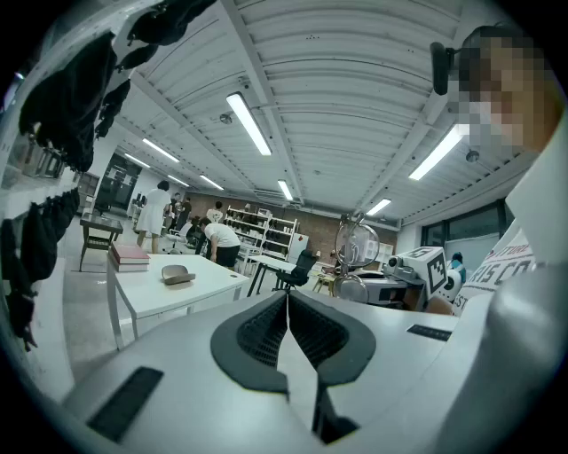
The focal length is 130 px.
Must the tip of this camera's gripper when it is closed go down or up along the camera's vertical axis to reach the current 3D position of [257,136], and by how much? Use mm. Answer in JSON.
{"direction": "up", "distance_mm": 1438}

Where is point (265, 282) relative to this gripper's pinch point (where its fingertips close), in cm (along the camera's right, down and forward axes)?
(-48.5, 138.3, 310.9)

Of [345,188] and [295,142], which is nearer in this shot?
[295,142]

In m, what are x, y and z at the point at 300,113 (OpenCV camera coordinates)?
(0.230, -1.642, 1.616)

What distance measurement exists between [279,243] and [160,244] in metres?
3.768

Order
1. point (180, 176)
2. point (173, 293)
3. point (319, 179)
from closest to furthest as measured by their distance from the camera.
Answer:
1. point (173, 293)
2. point (319, 179)
3. point (180, 176)

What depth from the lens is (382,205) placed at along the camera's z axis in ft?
9.391

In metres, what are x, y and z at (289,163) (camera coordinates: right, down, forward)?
(0.108, -1.321, 2.679)

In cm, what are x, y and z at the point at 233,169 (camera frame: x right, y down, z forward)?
(-156.1, -172.8, 379.6)

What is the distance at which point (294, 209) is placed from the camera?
5012 millimetres

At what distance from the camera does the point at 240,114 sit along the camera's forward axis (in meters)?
1.431

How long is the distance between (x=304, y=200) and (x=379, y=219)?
282.5 centimetres

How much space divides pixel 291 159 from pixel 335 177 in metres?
1.210

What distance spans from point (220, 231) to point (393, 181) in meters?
3.526

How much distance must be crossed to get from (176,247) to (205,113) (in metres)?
3.462

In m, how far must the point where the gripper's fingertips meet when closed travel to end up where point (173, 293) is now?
0.658

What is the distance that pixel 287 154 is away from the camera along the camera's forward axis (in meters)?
2.387

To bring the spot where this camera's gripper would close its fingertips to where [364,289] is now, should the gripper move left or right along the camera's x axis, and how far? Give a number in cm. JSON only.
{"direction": "right", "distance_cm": 10.4}

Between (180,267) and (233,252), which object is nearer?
(180,267)

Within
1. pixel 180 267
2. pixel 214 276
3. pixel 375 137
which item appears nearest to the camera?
pixel 180 267

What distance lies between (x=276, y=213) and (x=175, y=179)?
4447mm

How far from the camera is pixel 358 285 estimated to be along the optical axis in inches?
6.59

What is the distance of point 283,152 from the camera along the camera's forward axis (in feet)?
7.729

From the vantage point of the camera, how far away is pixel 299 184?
3.744 meters

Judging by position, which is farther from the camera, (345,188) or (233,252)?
(345,188)

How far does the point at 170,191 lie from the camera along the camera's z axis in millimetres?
4531

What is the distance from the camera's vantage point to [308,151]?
2.418 m
